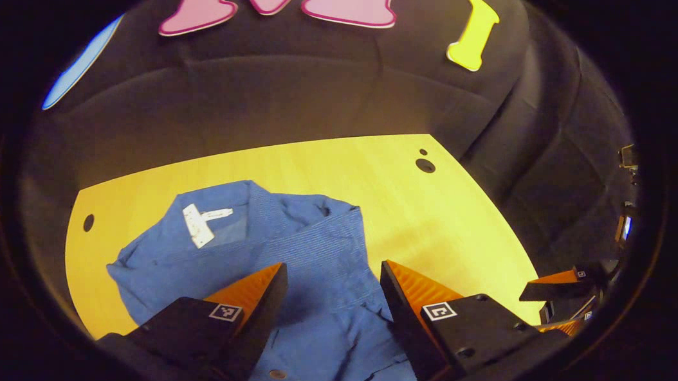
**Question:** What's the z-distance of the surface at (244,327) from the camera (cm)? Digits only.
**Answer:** 6.0

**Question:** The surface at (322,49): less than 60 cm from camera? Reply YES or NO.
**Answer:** YES.

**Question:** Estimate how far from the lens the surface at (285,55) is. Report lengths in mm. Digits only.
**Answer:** 238

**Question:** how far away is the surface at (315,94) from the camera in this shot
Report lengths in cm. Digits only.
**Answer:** 33.7

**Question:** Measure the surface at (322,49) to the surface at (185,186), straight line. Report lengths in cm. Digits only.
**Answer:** 39.0

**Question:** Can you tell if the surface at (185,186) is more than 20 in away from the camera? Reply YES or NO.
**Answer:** NO.

